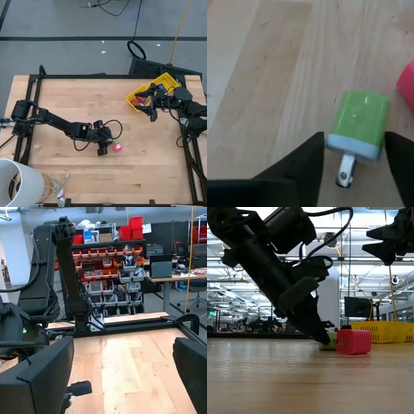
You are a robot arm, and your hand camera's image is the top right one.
the spot at (x=278, y=77) depth value: 14.5 cm
the spot at (x=333, y=20) range from camera: 15.8 cm
the spot at (x=379, y=177) depth (from camera): 10.8 cm
the spot at (x=255, y=10) z distance from camera: 17.4 cm
depth at the spot at (x=301, y=53): 15.0 cm
